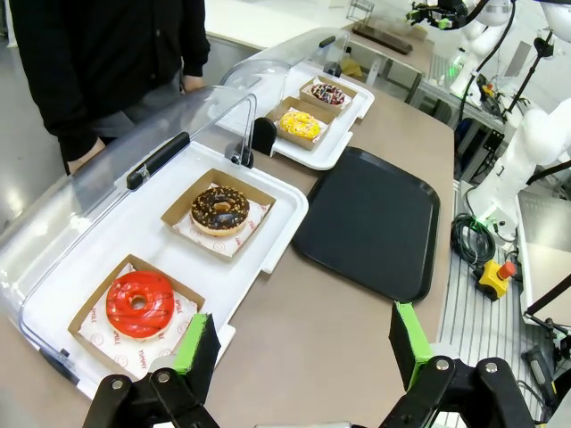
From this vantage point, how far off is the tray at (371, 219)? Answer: ~23.8 in
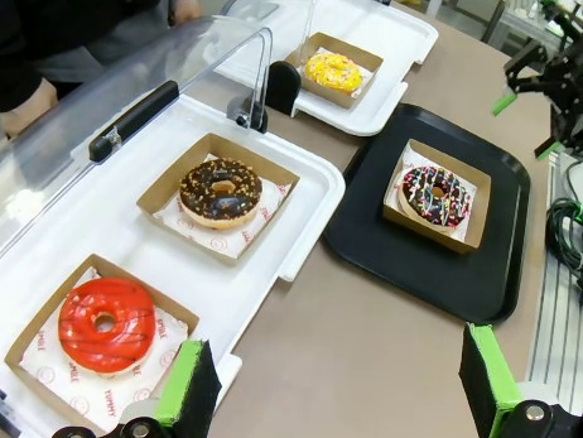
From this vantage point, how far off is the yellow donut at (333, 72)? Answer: ~27.0 in
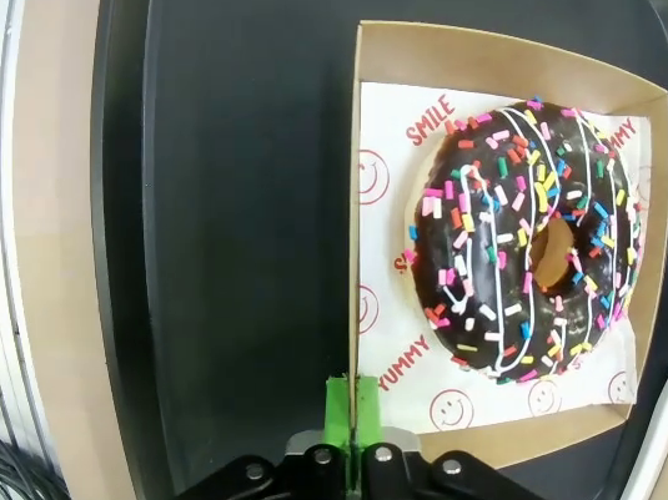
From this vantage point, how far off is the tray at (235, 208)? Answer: ~5.9 in
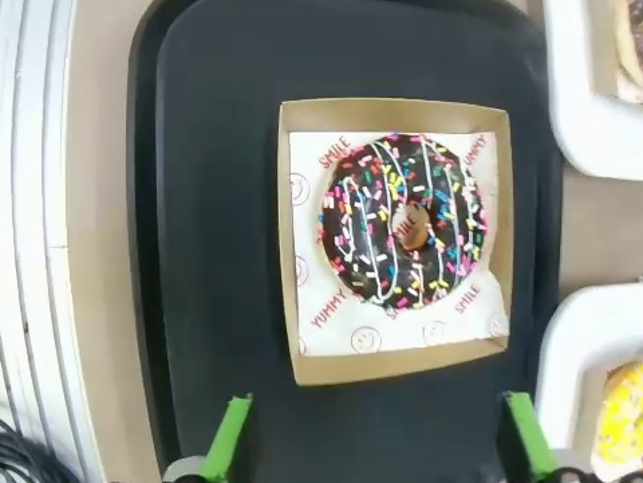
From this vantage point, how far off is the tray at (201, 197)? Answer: ~10.2 in
